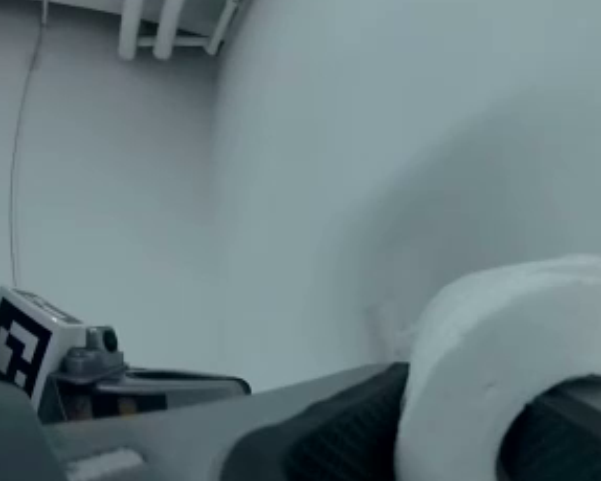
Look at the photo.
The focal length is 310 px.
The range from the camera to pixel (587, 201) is 7.3in.
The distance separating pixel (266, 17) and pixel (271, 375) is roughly 45.3in.
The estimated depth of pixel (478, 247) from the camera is 11.6in.
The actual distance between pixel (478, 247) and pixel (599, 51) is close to 9.3in.
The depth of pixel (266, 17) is 41.4in.
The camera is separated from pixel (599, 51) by 6.4in.
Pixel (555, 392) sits 2.6in from the camera.
